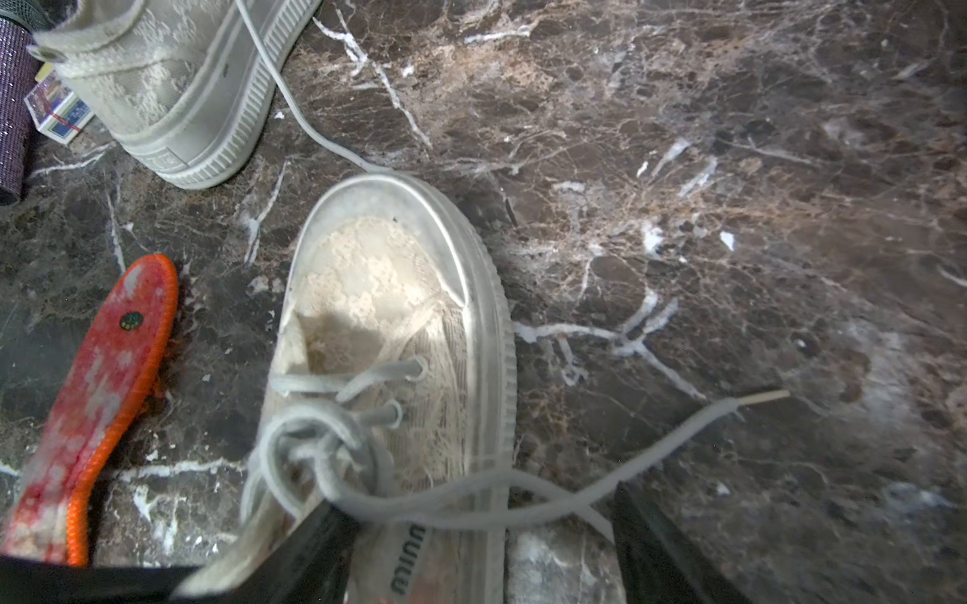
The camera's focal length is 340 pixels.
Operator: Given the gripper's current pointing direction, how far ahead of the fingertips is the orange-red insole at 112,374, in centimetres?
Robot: 10.2
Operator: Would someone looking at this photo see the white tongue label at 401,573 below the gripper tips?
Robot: yep
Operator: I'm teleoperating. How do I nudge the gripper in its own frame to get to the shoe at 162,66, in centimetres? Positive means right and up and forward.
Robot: (-18.0, 11.8, 16.5)
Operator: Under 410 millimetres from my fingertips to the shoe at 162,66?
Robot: yep
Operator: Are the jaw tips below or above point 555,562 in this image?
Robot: above
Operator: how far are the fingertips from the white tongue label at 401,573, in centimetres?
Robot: 3.0
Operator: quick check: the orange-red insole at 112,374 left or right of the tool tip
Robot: left
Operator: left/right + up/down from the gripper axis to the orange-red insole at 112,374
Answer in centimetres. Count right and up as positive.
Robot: (-22.2, -3.5)
